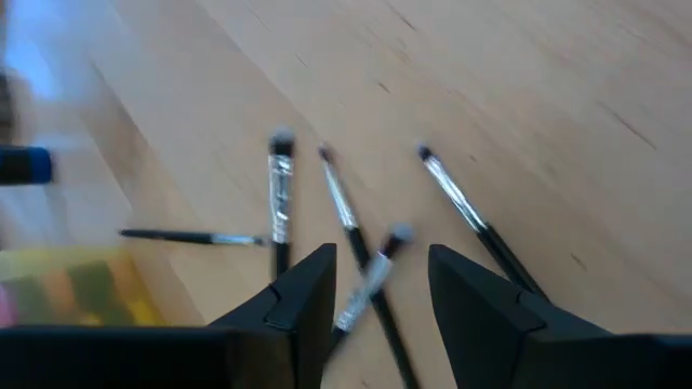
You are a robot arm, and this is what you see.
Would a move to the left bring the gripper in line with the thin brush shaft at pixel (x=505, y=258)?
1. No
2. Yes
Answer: 1. No
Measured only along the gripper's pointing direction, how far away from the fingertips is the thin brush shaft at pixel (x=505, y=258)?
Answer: 0.009 m
